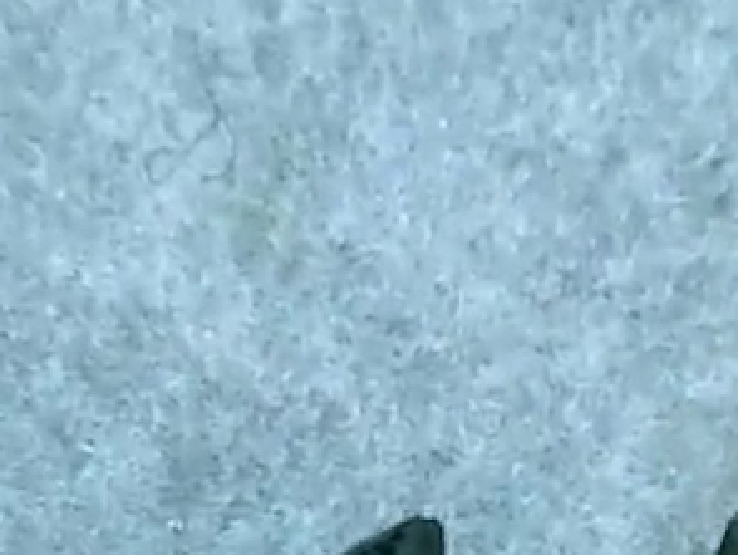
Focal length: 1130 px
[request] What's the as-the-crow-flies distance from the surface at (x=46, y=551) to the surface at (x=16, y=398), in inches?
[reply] It's about 1.0 inches.
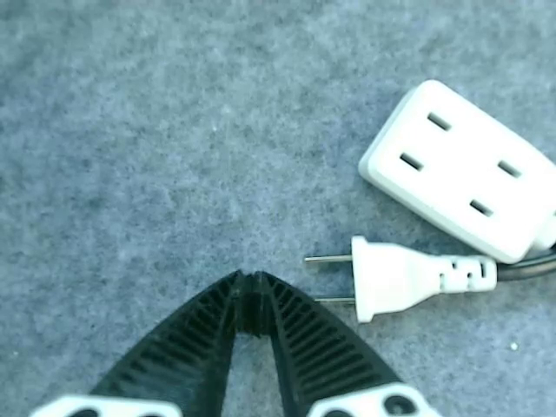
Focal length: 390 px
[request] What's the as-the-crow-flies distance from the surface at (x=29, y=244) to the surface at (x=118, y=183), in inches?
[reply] It's about 1.4 inches.
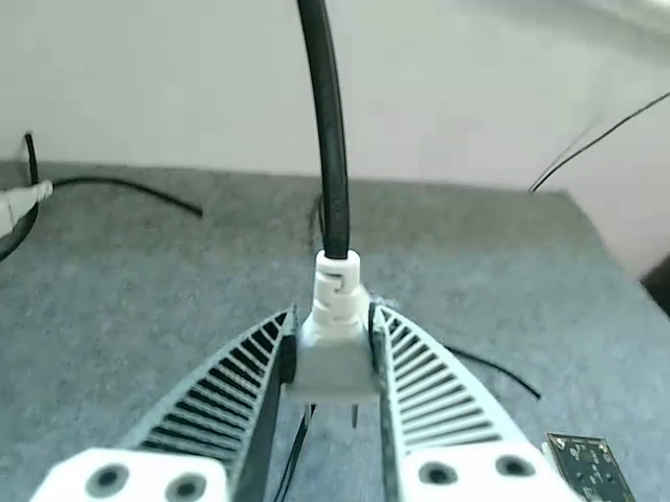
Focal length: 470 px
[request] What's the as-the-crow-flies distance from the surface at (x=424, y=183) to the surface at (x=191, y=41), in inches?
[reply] It's about 12.3 inches.
